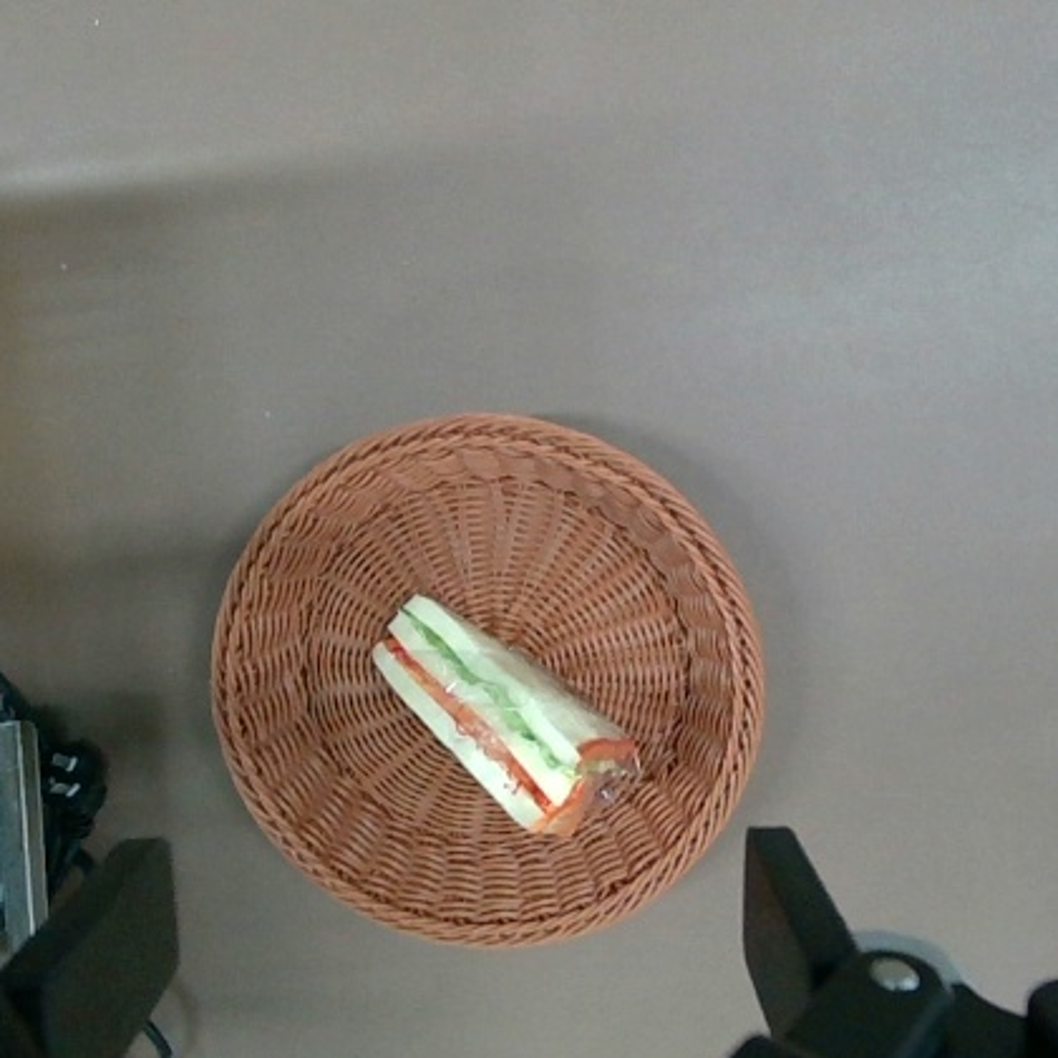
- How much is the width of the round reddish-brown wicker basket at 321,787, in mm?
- 291 millimeters
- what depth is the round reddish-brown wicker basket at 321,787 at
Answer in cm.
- The round reddish-brown wicker basket at 321,787 sits about 55.6 centimeters away.
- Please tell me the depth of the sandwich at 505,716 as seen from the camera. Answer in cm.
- Close to 47.6 centimeters.
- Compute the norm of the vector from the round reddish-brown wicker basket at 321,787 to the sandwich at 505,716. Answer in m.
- About 0.149 meters, straight-line.
